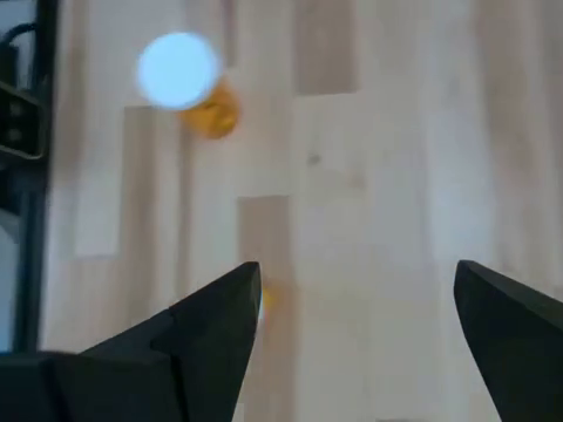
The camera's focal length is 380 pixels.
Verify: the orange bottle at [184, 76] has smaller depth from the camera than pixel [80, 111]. Yep
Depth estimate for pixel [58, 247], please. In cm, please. 29.4 centimetres
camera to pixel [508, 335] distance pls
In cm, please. 7.4 centimetres
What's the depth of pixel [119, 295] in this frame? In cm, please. 28.0 centimetres
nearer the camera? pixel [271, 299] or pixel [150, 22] Pixel [271, 299]
